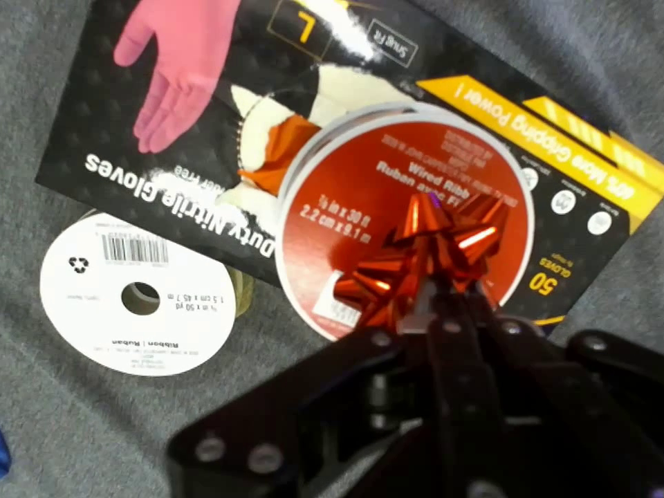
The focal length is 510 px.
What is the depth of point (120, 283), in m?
0.264
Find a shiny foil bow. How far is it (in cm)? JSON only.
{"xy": [443, 243], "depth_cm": 16.2}
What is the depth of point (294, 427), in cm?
9.2
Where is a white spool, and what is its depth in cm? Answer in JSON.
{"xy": [151, 336], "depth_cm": 27.8}
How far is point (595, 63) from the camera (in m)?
0.249
